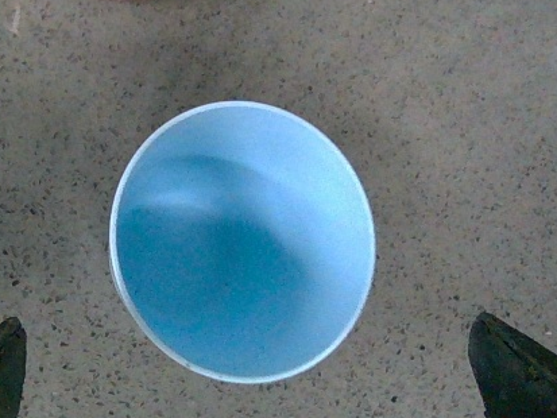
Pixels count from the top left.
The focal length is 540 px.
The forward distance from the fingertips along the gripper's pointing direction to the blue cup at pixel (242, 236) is 4.3 inches.
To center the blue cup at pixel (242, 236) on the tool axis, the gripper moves 0.3 inches right and 2.0 inches down.
